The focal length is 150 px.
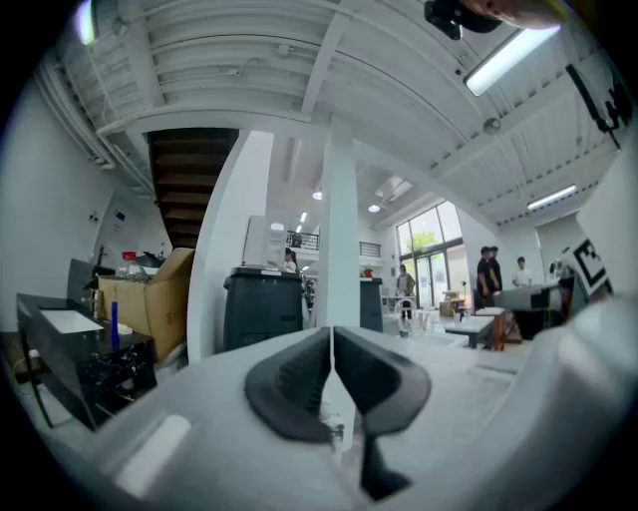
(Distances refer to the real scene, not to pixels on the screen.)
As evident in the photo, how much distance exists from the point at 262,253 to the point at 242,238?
0.33m

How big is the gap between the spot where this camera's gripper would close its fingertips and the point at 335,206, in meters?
0.99

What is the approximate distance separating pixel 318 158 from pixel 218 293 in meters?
5.14

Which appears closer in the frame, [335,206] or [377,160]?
[335,206]

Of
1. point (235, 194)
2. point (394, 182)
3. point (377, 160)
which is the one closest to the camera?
point (235, 194)

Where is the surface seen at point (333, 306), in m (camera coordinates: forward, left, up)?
(0.873, -0.053, -0.317)

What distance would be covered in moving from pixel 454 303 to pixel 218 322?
20.730 feet

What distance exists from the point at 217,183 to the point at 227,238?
49.2 centimetres

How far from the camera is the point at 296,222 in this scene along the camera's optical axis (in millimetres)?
6535

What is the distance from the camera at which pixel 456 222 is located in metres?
4.79

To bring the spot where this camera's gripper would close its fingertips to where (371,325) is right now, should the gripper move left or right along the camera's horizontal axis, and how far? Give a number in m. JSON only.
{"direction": "right", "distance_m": 0.421}

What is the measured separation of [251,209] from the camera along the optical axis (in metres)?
2.04

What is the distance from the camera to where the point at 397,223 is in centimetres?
746.7

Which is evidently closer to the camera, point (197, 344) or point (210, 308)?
point (197, 344)

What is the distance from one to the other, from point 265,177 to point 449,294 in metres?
6.91

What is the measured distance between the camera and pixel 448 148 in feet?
4.58

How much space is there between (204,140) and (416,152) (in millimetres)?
2650

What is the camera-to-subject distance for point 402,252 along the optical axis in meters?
7.17

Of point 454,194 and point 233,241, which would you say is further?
point 454,194

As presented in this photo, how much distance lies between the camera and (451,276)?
16.318 ft

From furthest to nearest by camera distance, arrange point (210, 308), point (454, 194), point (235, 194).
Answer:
point (454, 194) > point (235, 194) > point (210, 308)

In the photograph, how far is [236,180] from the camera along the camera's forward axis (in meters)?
1.22

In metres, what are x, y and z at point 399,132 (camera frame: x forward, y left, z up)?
(1.369, -0.873, 1.429)

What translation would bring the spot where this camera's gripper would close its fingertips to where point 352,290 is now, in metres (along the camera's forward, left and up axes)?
(0.826, -0.169, -0.182)

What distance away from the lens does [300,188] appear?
6004mm

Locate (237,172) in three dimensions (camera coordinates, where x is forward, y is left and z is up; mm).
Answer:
(1183, 806, 762)

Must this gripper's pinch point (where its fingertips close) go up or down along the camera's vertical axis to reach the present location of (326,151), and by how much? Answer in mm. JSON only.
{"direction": "up", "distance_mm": 1009}
